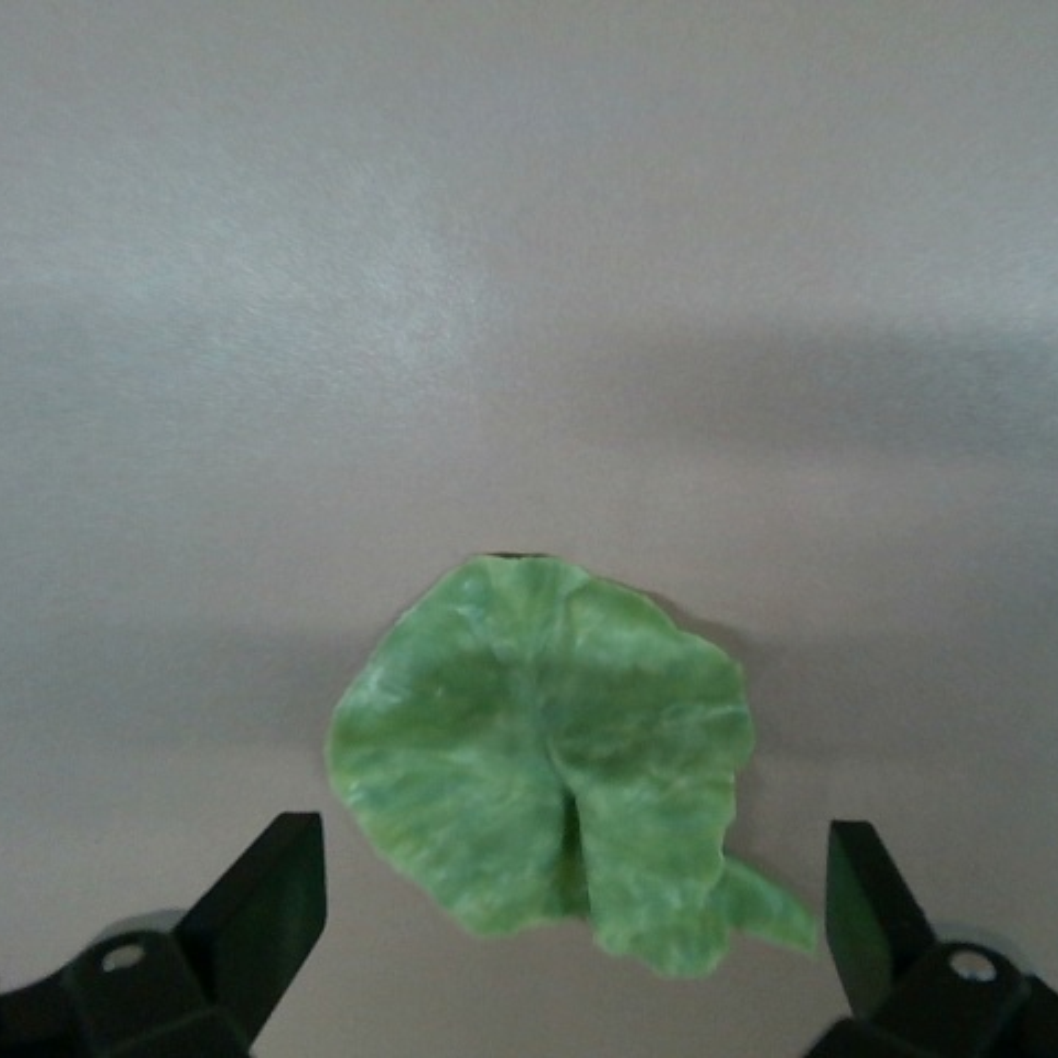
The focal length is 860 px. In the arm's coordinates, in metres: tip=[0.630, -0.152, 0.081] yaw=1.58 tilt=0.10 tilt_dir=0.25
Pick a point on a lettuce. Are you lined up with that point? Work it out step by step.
Lettuce: pixel (545, 761)
Where the gripper would land: (586, 717)
Error right in the image ≈ -0.012 m
Error up in the image ≈ -0.014 m
Image right, in the arm's axes = (cos(yaw), sin(yaw)) = (cos(1.58), sin(1.58)) = (-0.009, 1.000)
Image up, in the arm's axes = (-sin(yaw), cos(yaw)) = (-1.000, -0.009)
Move = error right × image right + error up × image up = -0.012 × (-0.009, 1.000) + (-0.014) × (-1.000, -0.009) = (0.014, -0.012) m
Goal = tip + move = (0.630, -0.152) + (0.014, -0.012) = (0.644, -0.164) m
Distance to move = √(0.014² + (-0.012)²) = 0.018 m
Lined up (within 0.02 m)? 0.018 < 0.02, so yes
